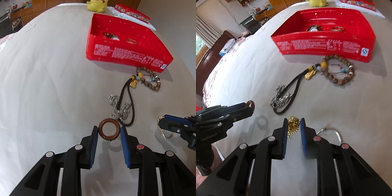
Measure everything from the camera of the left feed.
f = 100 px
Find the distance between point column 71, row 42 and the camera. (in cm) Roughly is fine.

about 25cm

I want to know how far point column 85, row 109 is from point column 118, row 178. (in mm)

about 131mm

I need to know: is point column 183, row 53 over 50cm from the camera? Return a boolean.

true

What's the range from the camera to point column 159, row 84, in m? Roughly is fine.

about 0.23m

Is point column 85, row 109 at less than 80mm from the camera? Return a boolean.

false

